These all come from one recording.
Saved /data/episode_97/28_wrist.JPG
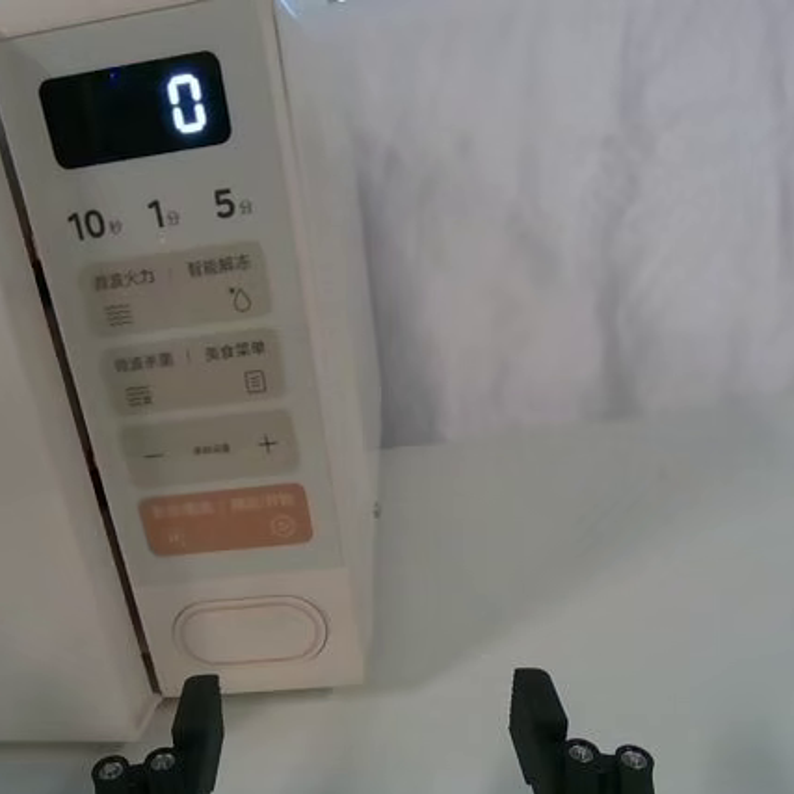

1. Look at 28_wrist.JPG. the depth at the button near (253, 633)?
26.7 cm.
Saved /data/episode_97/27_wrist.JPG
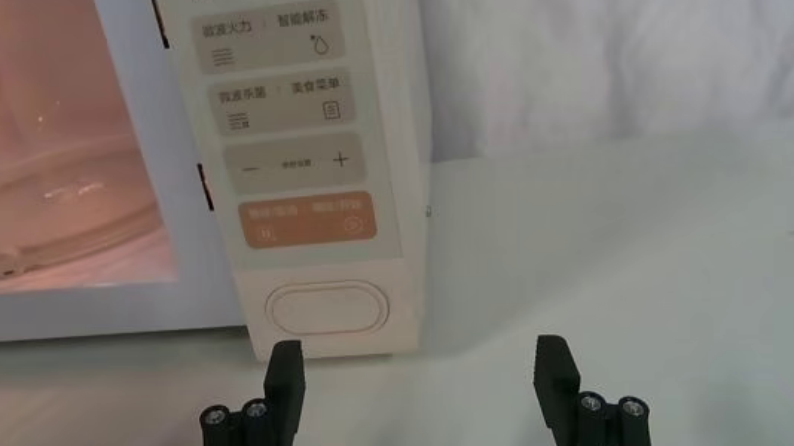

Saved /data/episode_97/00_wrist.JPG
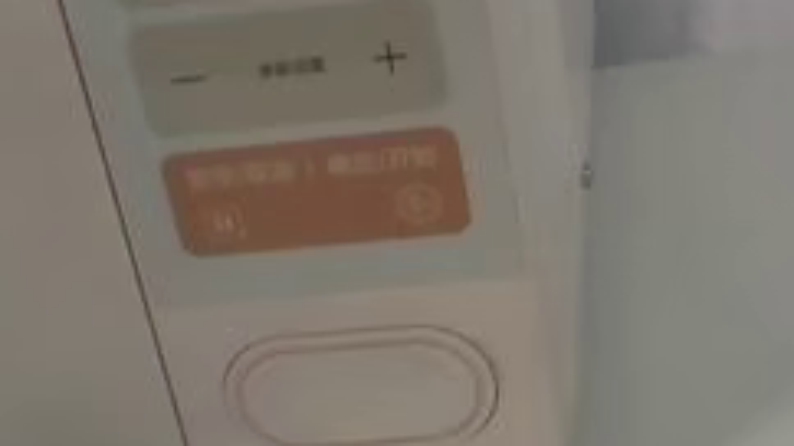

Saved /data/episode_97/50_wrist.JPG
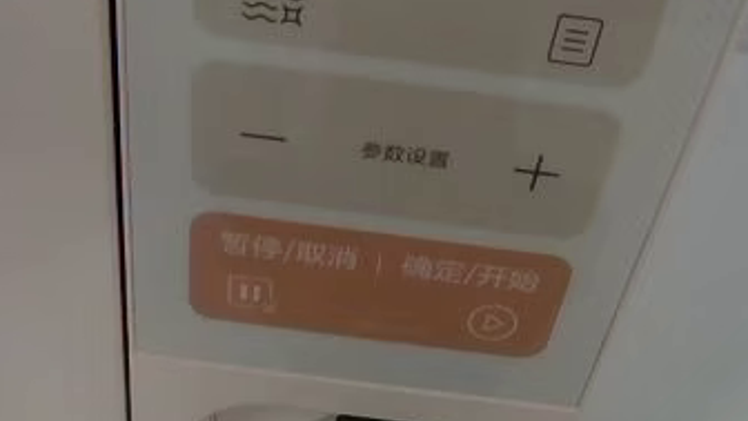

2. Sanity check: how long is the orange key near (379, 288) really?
5.8 cm.
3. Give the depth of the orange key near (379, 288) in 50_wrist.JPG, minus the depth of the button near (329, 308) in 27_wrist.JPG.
-13.0 cm.
